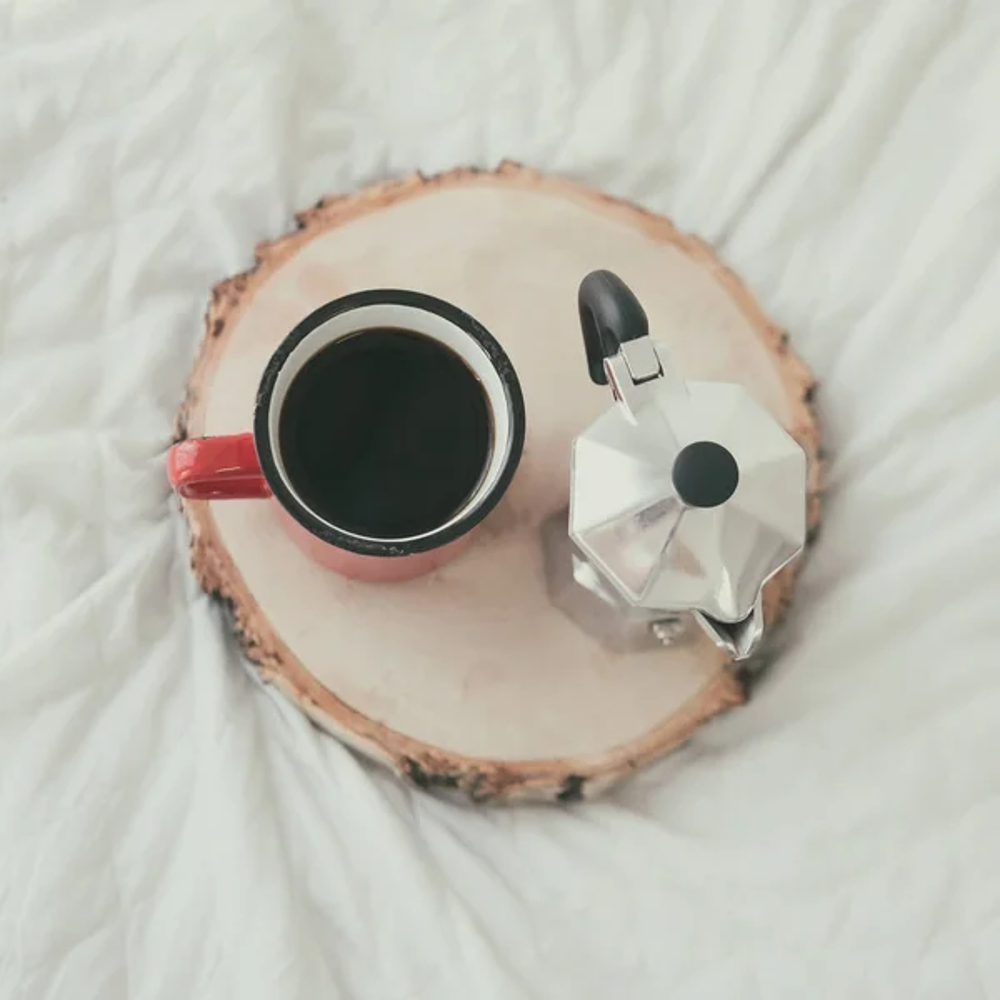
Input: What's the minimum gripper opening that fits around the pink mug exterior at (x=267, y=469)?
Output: Roughly 3.5 inches.
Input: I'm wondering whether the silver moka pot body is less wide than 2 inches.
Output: No.
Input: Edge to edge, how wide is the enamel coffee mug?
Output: Roughly 3.7 inches.
